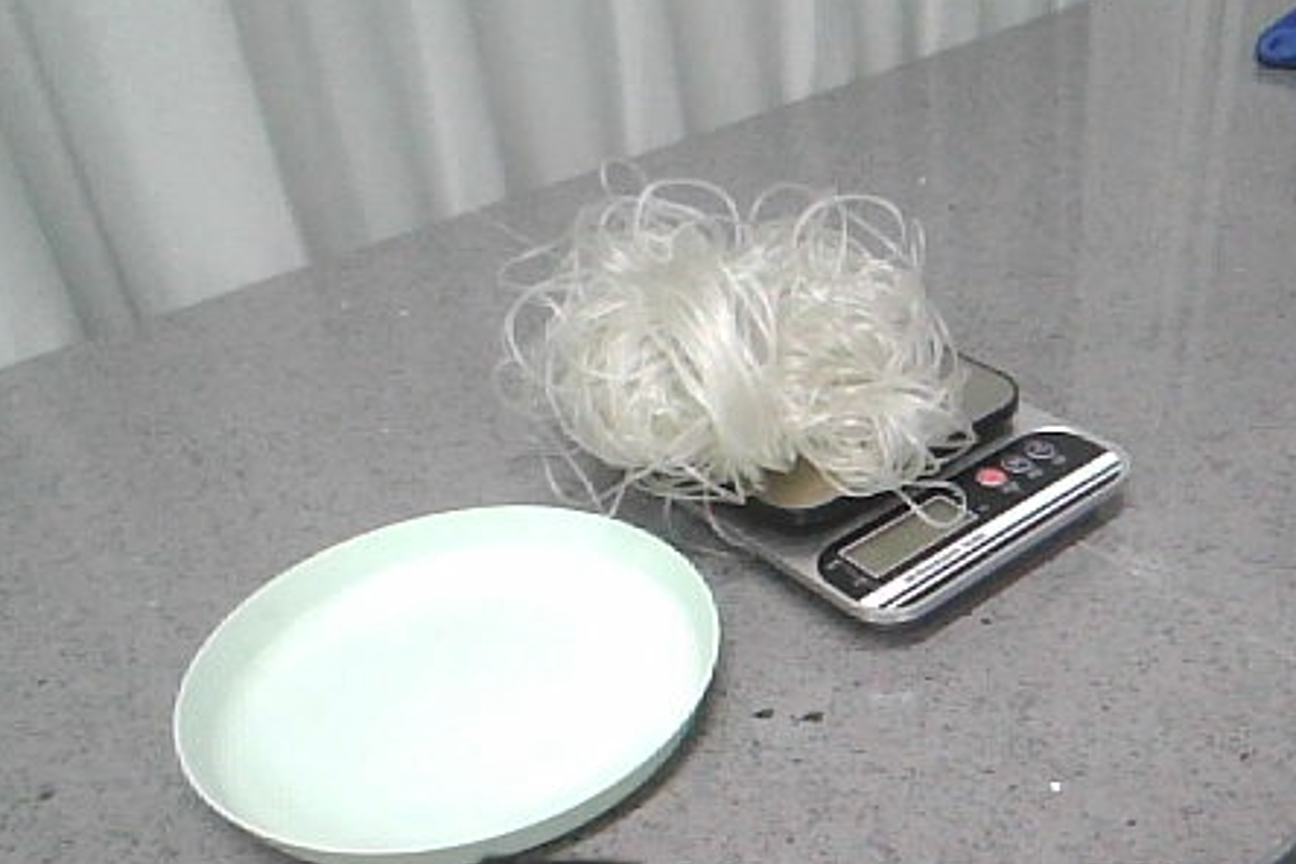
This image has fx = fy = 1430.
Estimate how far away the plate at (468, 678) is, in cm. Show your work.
Physical span: about 17.9 cm
Edges: (182, 759), (716, 619)
Apparent span = sqrt((716 - 182)^2 + (759 - 619)^2) = 552 px
Depth = focal length * physical span / apparent span = 1430 * 17.9 / 552 = 46.4 cm
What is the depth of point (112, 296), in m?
0.78
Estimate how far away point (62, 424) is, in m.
0.69
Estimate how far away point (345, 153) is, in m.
0.82
